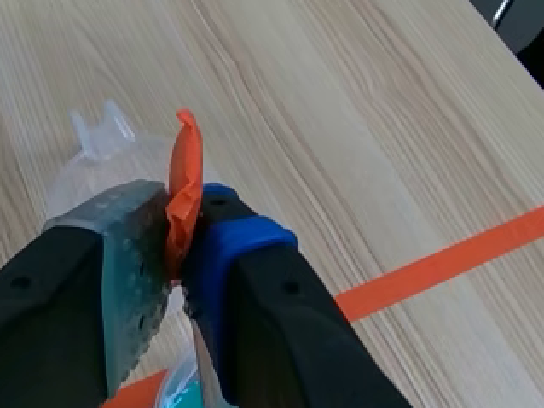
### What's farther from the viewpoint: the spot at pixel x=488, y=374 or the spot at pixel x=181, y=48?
Comparing the spot at pixel x=181, y=48 and the spot at pixel x=488, y=374, the more distant object is the spot at pixel x=181, y=48.

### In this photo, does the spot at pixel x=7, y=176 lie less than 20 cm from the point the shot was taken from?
no

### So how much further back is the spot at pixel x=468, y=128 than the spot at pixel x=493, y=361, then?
Behind the spot at pixel x=493, y=361, at a greater camera distance, sits the spot at pixel x=468, y=128, by 8.6 cm.

